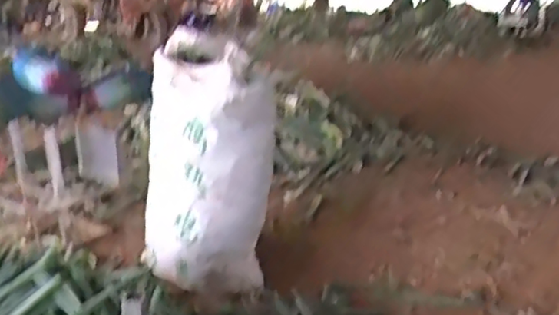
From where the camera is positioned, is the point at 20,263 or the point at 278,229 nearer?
the point at 20,263

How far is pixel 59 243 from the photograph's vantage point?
2097 mm

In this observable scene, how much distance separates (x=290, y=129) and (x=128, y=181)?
2.823 feet

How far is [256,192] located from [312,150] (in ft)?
3.86

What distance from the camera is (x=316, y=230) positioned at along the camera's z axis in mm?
2208

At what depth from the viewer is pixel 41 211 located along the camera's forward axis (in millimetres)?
2160

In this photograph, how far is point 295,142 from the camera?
2.93 m

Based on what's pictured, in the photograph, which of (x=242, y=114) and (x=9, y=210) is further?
(x=9, y=210)

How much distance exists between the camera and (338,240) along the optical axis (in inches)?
85.13

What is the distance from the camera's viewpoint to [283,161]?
9.055ft

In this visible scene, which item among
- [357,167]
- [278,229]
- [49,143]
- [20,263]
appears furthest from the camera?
[357,167]

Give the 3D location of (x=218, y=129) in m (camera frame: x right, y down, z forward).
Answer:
(-0.168, -0.077, 1.636)

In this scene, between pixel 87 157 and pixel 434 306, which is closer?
pixel 434 306

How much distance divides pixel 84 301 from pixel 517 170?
2049 mm

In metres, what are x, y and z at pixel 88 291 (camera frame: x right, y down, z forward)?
(-0.409, 0.287, 1.276)

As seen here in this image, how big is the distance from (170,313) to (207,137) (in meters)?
0.51

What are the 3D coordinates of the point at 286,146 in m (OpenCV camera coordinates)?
(0.036, -0.054, 2.901)

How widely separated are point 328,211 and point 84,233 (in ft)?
3.04

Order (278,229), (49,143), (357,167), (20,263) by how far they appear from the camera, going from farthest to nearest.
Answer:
(357,167) → (278,229) → (49,143) → (20,263)

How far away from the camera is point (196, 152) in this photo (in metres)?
1.63

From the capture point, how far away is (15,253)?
4.314ft

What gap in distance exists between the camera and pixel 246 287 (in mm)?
1790

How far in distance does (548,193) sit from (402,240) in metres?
0.94
